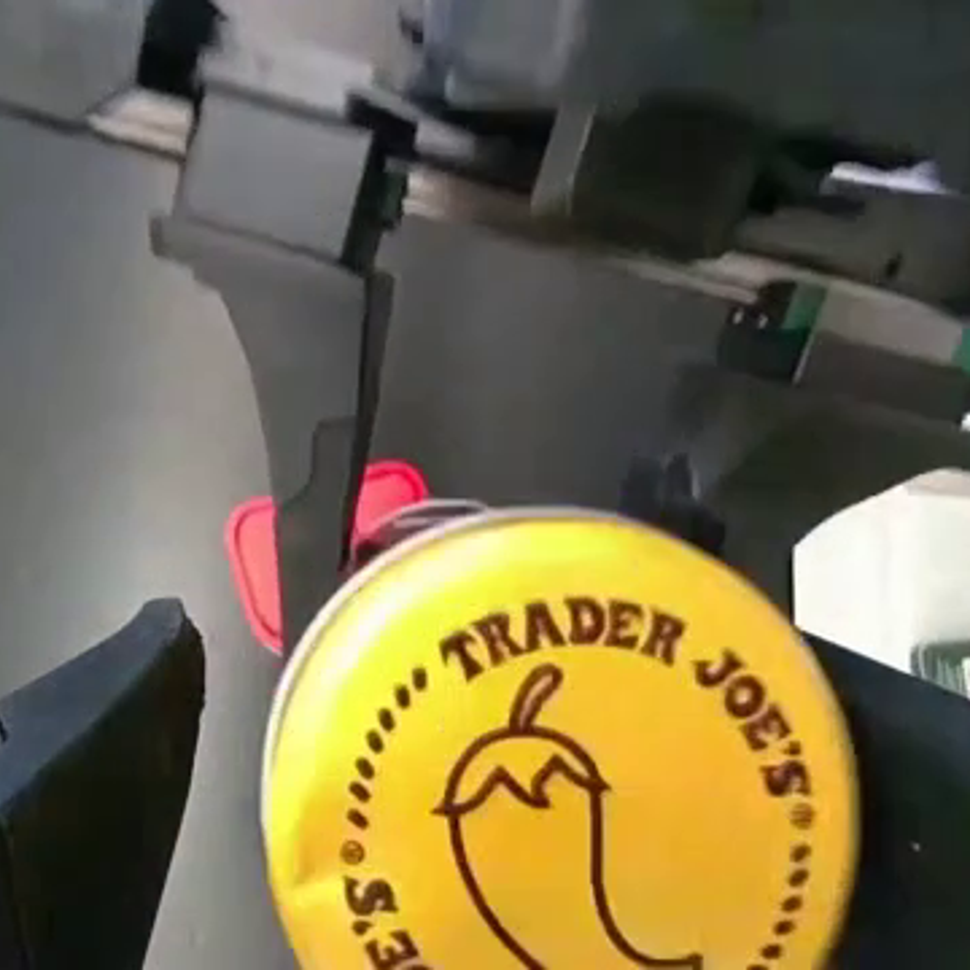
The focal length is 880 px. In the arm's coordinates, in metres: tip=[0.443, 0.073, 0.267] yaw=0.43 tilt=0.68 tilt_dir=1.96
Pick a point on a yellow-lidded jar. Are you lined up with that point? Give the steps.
Yellow-lidded jar: at (559, 766)
Spot straight below the gripper: (446, 645)
Gap right in the picture ≈ 0.004 m
Gap up in the picture ≈ -0.015 m
Picture right, in the arm's axes = (cos(yaw), sin(yaw)) = (cos(0.43), sin(0.43)) = (0.909, 0.417)
Picture up, in the arm's axes = (-sin(yaw), cos(yaw)) = (-0.417, 0.909)
Move = gap right · picture right + gap up · picture up = 0.004 · (0.909, 0.417) + (-0.015) · (-0.417, 0.909) = (0.010, -0.012) m
Target = tip + move = (0.443, 0.073) + (0.010, -0.012) = (0.453, 0.061) m
Distance to move = √(0.010² + (-0.012)²) = 0.016 m
Lined up (within 0.02 m)? 0.016 < 0.02, so yes
